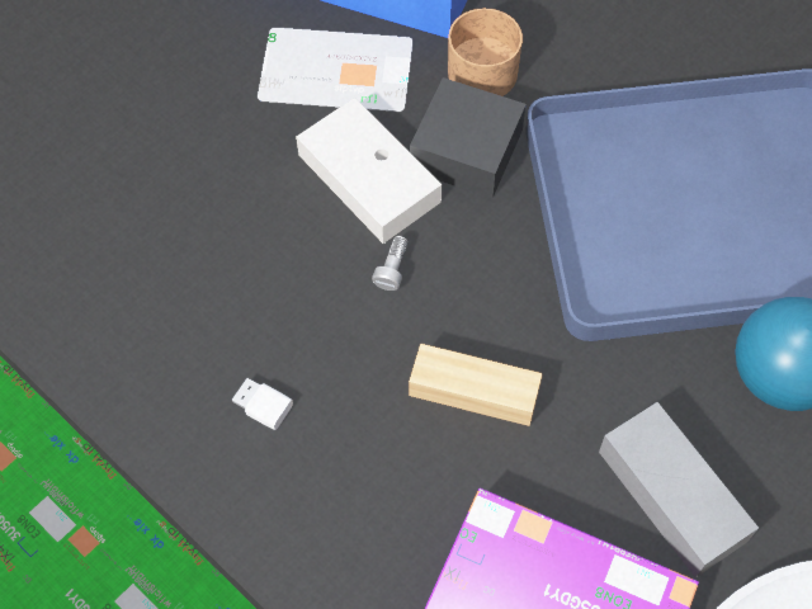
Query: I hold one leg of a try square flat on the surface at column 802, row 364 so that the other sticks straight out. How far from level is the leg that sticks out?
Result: 53 deg
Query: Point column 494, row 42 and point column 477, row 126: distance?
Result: 7.5 cm
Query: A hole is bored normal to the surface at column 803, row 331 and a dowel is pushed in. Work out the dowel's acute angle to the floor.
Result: 82 deg
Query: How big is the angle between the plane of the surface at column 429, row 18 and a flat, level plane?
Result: 90 deg
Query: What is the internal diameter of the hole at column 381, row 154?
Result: 0.8 cm
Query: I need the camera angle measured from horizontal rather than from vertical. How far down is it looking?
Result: 63 deg
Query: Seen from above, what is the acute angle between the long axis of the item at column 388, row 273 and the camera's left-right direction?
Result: 73 deg
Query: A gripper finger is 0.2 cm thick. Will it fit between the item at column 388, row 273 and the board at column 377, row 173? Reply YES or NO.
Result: YES
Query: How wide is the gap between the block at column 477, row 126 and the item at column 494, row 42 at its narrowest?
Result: 0.9 cm
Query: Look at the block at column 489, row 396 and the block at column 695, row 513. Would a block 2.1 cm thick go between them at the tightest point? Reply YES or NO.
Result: YES
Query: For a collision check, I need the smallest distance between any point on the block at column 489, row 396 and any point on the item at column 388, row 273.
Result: 4.0 cm
